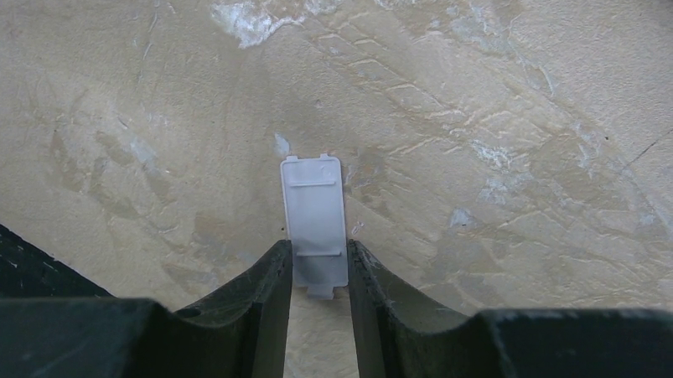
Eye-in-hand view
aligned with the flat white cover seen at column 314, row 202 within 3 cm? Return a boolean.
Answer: true
